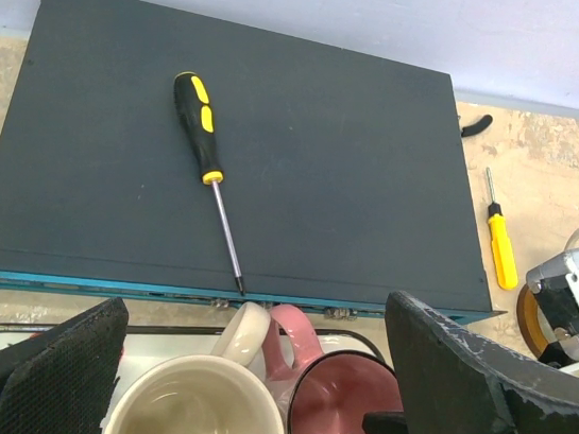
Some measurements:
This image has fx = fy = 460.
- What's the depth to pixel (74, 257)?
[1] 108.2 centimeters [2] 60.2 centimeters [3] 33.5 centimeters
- [3]
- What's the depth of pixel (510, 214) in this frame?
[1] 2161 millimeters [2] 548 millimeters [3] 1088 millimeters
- [2]
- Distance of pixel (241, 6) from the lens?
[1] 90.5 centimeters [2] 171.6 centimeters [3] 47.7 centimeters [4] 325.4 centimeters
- [3]
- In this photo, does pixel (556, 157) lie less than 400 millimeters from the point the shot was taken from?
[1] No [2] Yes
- [1]
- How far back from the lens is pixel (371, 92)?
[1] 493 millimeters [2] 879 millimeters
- [1]
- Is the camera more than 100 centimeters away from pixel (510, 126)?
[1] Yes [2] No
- [2]
